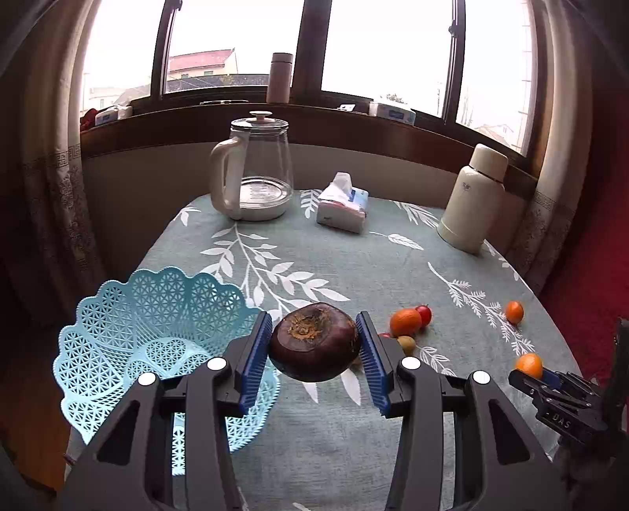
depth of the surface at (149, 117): 52.4 centimeters
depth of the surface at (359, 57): 60.9 centimeters
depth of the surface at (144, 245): 77.2 centimeters
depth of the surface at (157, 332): 22.2 centimeters
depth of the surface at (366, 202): 50.1 centimeters
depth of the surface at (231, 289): 24.3 centimeters
